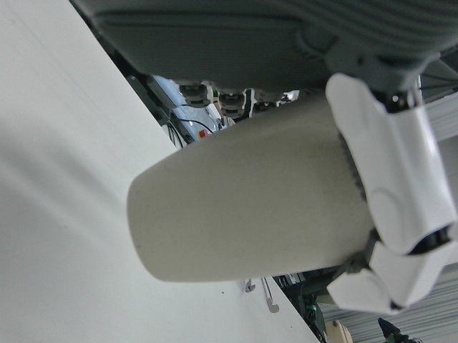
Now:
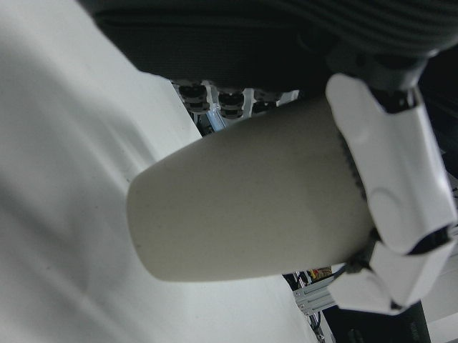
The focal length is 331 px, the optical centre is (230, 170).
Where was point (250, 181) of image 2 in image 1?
moved
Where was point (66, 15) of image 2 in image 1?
out of view
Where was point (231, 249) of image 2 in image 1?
moved
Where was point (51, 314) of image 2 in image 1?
out of view
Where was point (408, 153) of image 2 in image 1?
moved
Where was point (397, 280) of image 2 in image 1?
moved
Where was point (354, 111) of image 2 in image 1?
moved
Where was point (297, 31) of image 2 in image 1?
on the gripper
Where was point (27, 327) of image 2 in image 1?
out of view
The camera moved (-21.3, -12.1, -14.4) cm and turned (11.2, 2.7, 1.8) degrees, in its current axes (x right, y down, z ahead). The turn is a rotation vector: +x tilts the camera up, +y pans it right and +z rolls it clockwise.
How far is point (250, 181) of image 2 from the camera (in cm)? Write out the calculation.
Match in image 1: it moved, so can't triangulate
Estimated depth ≈ 11.1 cm
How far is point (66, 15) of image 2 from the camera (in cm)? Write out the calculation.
Match in image 1: out of view, so can't triangulate
Estimated depth ≈ 24.8 cm
